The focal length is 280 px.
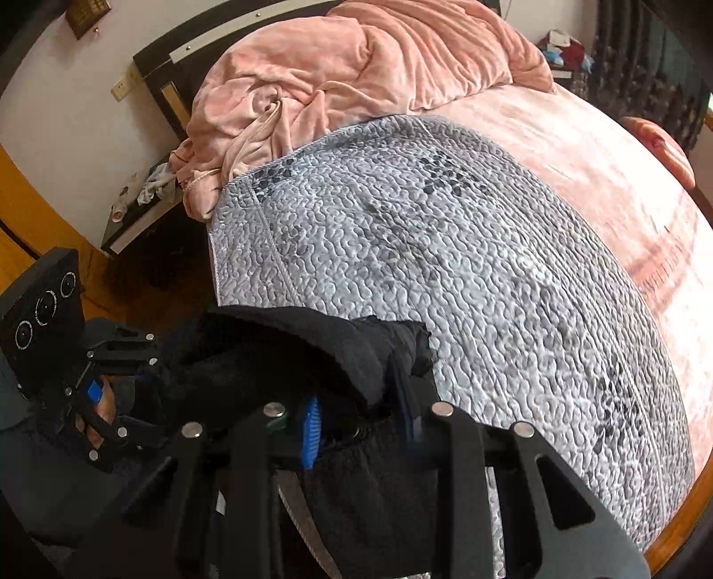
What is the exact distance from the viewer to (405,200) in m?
0.529

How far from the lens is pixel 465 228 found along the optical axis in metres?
0.475

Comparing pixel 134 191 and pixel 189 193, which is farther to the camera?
pixel 134 191

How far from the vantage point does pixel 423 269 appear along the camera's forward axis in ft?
1.499

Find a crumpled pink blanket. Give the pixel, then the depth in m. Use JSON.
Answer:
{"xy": [356, 67], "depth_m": 0.537}

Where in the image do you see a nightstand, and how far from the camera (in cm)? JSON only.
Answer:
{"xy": [133, 222], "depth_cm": 81.2}

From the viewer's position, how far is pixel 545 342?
14.17 inches

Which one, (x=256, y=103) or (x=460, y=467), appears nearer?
(x=460, y=467)

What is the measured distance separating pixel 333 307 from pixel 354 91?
1.725 feet

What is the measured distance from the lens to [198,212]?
595mm

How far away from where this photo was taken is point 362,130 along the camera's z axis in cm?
60.4

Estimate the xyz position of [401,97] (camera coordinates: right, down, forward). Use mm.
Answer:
(113, -499, 565)

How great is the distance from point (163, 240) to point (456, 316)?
1215 millimetres

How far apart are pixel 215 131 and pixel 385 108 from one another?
42.2cm

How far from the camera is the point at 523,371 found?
350 mm

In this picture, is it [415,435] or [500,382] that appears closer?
[415,435]

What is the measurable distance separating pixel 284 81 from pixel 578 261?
760 mm

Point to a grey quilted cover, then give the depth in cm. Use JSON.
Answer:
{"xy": [445, 267], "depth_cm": 45.0}

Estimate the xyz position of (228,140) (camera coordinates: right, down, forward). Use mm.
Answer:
(-314, -373, 542)

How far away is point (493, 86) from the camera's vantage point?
73.5 cm
